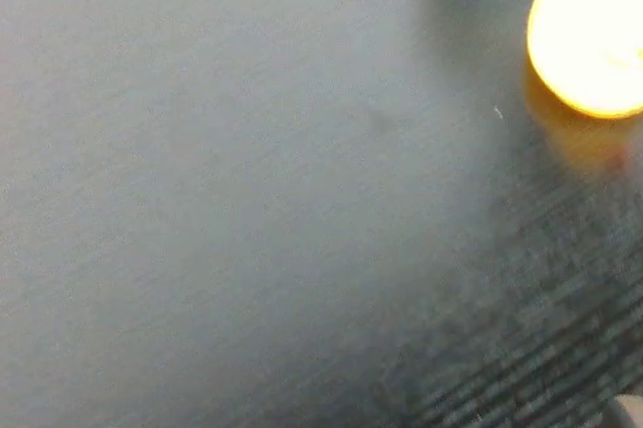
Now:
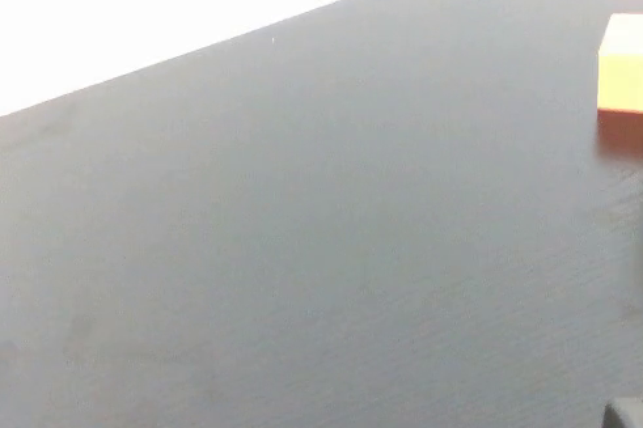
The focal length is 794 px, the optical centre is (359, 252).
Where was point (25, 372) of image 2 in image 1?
out of view
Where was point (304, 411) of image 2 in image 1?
[18, 291]
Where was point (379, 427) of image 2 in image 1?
[112, 308]
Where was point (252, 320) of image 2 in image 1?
out of view
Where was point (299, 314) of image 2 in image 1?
[7, 157]
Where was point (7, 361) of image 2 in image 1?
out of view
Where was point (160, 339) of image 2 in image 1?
out of view
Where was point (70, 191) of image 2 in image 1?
out of view
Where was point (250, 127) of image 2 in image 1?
out of view
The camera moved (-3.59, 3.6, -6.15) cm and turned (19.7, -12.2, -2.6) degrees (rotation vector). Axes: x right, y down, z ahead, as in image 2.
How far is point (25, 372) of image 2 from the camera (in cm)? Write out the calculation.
In image 1: out of view, so can't triangulate
Estimated depth ≈ 37.3 cm
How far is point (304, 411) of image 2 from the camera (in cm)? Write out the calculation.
In image 1: (18, 291)
Lens distortion: small
Without the rotation = (18, 291) rotated by (-19.7, 12.2, 2.6) degrees = (180, 557)
Shift in y = 557 - 411 = 146 px
Pixels from centre = 557 - 252 = 305 px
Depth = (focal length · move down - pixels from centre · move ahead) / shift = (794 · 3.6 - 305 · (-6.15)) / 146 = (2858.4 - (-1875.75)) / 146 = 4734.15 / 146 = 32.4 cm
